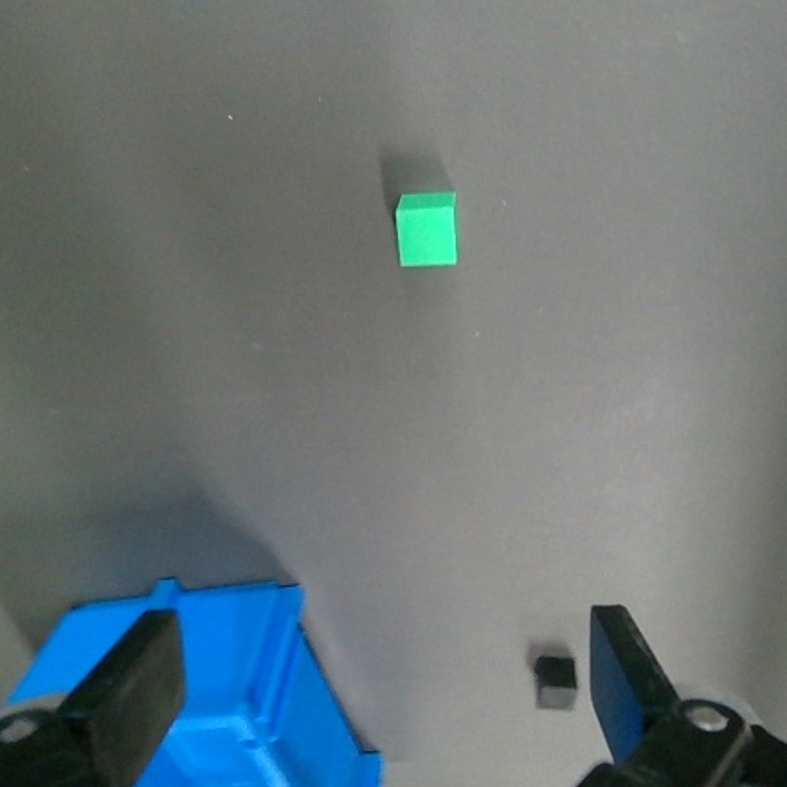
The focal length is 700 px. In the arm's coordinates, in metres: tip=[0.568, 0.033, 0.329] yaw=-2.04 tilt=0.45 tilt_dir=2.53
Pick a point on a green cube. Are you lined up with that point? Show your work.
Green cube: pixel (424, 215)
Spot straight below the gripper: (446, 236)
Offset right in the image: about -0.013 m
Offset up in the image: about 0.013 m
Image right, in the arm's axes = (cos(yaw), sin(yaw)) = (cos(-2.04), sin(-2.04)) = (-0.452, -0.892)
Image up, in the arm's axes = (-sin(yaw), cos(yaw)) = (0.892, -0.452)
Move = offset right * image right + offset up * image up = -0.013 * (-0.452, -0.892) + 0.013 * (0.892, -0.452) = (0.017, 0.006) m
Goal = tip + move = (0.568, 0.033) + (0.017, 0.006) = (0.585, 0.039) m
Length of the move = sqrt(0.017^2 + 0.006^2) = 0.018 m
Lined up (within 0.02 m)? 0.018 < 0.02, so yes
